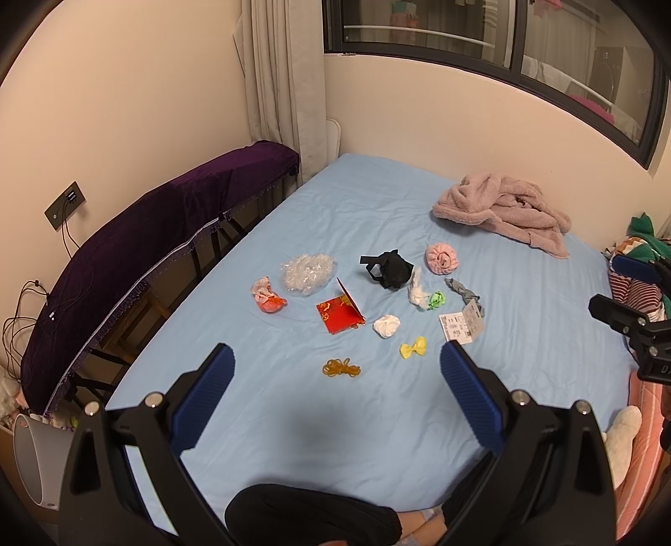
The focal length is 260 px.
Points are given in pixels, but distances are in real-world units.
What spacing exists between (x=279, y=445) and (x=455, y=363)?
47.3 centimetres

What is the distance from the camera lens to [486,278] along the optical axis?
0.650 metres

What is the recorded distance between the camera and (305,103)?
0.897 metres

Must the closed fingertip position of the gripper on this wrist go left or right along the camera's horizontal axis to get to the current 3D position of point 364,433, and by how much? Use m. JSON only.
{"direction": "right", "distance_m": 0.053}

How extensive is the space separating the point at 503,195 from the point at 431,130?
1.322 feet

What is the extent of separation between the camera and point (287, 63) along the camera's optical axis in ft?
2.509

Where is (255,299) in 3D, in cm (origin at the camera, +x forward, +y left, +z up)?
(60.2, 20.1, -6.6)

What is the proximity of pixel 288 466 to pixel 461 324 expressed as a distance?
50.3 centimetres

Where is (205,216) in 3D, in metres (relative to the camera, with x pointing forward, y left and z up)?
(0.804, 0.464, 0.198)

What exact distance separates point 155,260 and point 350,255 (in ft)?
2.060

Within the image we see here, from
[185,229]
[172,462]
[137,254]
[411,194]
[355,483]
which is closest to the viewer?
[172,462]

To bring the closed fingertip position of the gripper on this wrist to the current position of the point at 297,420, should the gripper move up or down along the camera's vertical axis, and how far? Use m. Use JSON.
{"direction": "down", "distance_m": 0.263}

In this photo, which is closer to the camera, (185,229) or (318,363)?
(318,363)

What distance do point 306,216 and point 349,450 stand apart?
0.688 metres

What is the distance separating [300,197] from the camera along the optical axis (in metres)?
0.910

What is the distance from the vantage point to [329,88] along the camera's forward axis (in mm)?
952

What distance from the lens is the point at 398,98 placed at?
86.2 cm

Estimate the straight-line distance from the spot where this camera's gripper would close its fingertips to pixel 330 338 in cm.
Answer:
45.1

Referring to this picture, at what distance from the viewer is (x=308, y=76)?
0.810m

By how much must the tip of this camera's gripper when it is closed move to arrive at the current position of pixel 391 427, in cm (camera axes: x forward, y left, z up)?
(30.7, -10.6, -27.3)

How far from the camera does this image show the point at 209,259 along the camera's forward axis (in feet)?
4.014

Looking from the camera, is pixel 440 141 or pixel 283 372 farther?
pixel 440 141

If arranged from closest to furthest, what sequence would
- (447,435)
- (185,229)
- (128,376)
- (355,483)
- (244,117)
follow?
(355,483) < (447,435) < (128,376) < (185,229) < (244,117)

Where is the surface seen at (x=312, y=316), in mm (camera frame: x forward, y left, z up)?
(603, 60, -104)

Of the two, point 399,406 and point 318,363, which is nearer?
point 399,406

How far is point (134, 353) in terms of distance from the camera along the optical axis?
87.9cm

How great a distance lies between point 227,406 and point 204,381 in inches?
19.37
